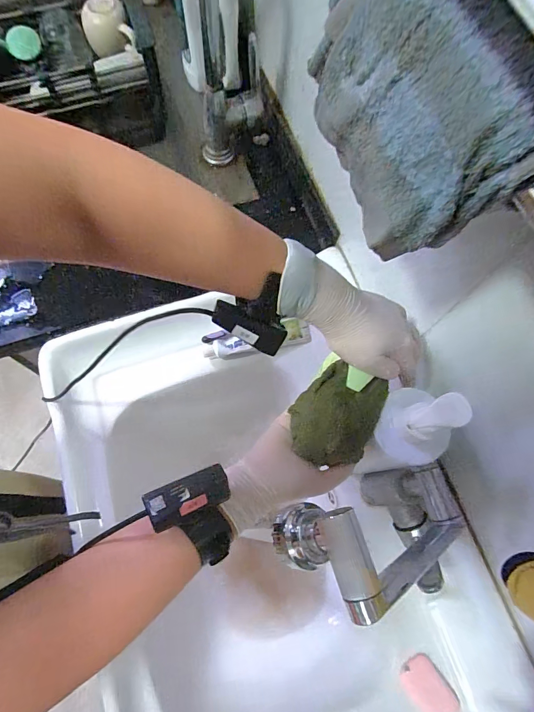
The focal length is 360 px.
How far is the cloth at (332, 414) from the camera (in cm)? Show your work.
Endpoints: (353, 369), (311, 465)
Physical span: about 10.3 cm
Apparent span = sqrt((353 - 311)^2 + (465 - 369)^2) = 105 px
Depth = focal length * physical span / apparent span = 360 * 10.3 / 105 = 35.3 cm
